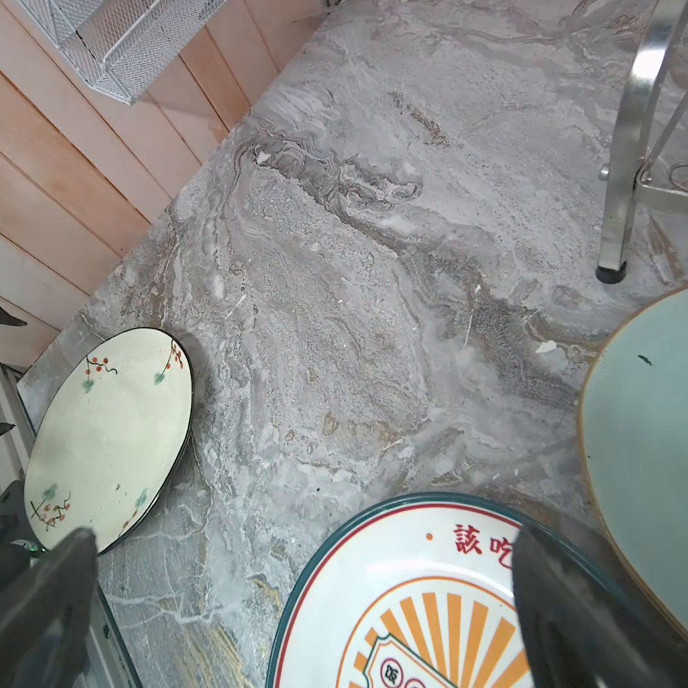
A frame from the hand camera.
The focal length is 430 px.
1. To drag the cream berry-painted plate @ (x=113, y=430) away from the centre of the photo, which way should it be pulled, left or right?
left
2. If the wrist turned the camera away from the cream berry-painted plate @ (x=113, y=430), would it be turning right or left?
right
